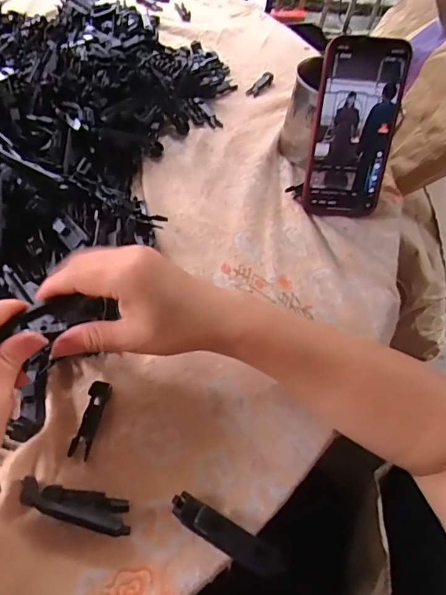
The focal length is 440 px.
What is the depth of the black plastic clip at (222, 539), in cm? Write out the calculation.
Edges: (171, 501), (284, 573)
Real size parallel to the image plane ≈ 8.6 cm
Size in the image = √((284 − 171)² + (573 − 501)²) = 134 px
Distance = focal length × real size ÷ size in the image = 440 × 8.6 ÷ 134 = 28.2 cm
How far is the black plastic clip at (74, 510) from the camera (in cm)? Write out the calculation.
Edges: (19, 497), (130, 529)
Real size parallel to the image plane ≈ 7.5 cm
Size in the image = √((130 − 19)² + (529 − 497)²) = 116 px
Distance = focal length × real size ÷ size in the image = 440 × 7.5 ÷ 116 = 28.4 cm
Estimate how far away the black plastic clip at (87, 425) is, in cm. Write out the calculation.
Edges: (110, 384), (84, 461)
Real size parallel to the image plane ≈ 5.9 cm
Size in the image = √((110 − 84)² + (461 − 384)²) = 81 px
Distance = focal length × real size ÷ size in the image = 440 × 5.9 ÷ 81 = 32.0 cm
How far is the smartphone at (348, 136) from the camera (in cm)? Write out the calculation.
Edges: (372, 36), (337, 215)
Real size parallel to the image plane ≈ 17.2 cm
Size in the image = √((372 − 337)² + (215 − 36)²) = 182 px
Distance = focal length × real size ÷ size in the image = 440 × 17.2 ÷ 182 = 41.6 cm
